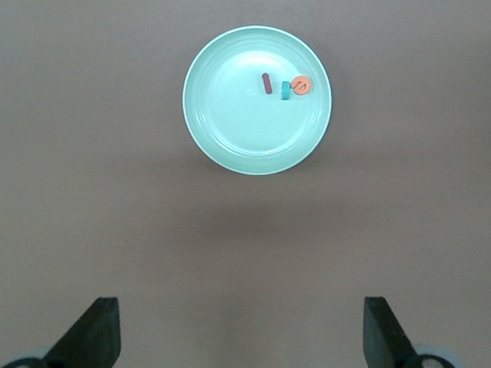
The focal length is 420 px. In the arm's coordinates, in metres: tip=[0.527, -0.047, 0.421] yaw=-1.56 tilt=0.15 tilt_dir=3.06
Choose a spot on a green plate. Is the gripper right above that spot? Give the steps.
Green plate: pixel (255, 131)
Where the gripper would land: (265, 122)
Gap right in the image ≈ -0.014 m
Gap up in the image ≈ -0.012 m
Image right, in the arm's axes = (cos(yaw), sin(yaw)) = (cos(-1.56), sin(-1.56)) = (0.011, -1.000)
Image up, in the arm's axes = (-sin(yaw), cos(yaw)) = (1.000, 0.011)
Move = gap right × image right + gap up × image up = -0.014 × (0.011, -1.000) + (-0.012) × (1.000, 0.011) = (-0.012, 0.014) m
Goal = tip + move = (0.527, -0.047) + (-0.012, 0.014) = (0.515, -0.033) m
Distance to move = √((-0.012)² + 0.014²) = 0.018 m
Lined up (within 0.02 m)? 0.018 < 0.02, so yes
